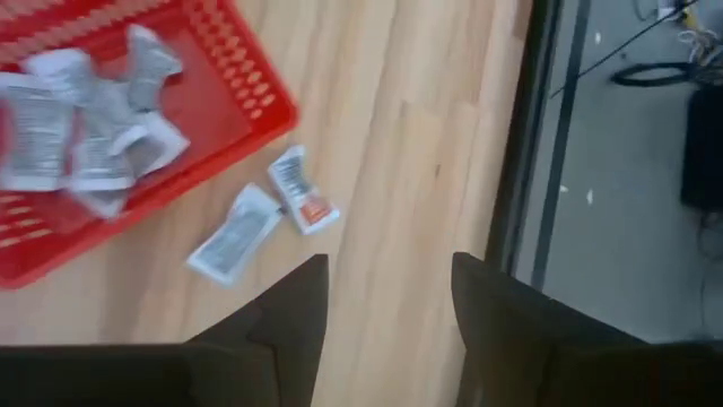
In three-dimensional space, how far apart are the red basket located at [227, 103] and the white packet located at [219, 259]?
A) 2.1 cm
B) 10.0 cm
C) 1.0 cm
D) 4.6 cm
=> B
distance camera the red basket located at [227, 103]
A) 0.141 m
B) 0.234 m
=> B
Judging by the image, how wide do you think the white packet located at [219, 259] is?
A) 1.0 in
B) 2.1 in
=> A
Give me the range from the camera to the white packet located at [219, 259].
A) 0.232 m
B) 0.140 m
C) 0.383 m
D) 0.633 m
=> A
